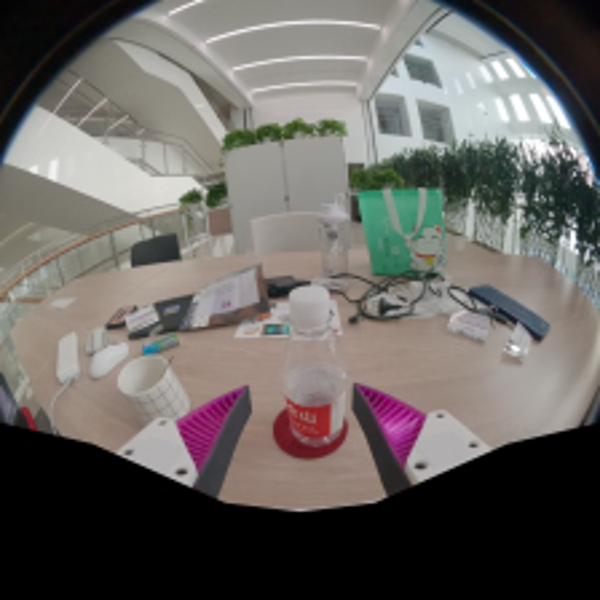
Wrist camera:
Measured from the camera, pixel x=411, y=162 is 3.34 m away.
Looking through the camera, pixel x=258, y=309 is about 0.49 m away.
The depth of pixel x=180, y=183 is 4.05 m.
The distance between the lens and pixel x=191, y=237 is 3.32 m.
